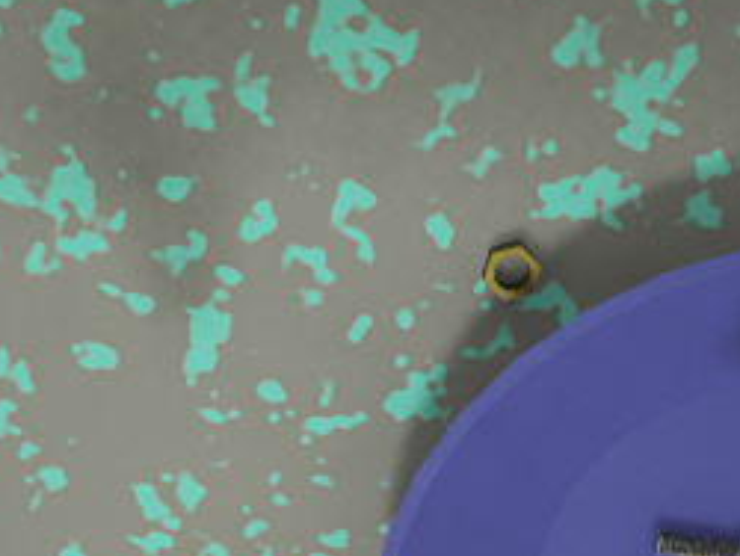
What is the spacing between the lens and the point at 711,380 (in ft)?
0.542

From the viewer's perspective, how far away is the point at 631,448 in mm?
173

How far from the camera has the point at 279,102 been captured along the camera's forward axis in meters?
0.161

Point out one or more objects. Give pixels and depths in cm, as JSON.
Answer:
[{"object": "nut", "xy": [519, 285], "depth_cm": 16.5}, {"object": "bolt", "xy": [711, 551], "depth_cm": 17.2}]

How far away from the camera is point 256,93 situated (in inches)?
6.32

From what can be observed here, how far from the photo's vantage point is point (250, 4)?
15.6cm

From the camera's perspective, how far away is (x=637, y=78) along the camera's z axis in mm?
156

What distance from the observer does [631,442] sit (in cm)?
17.2
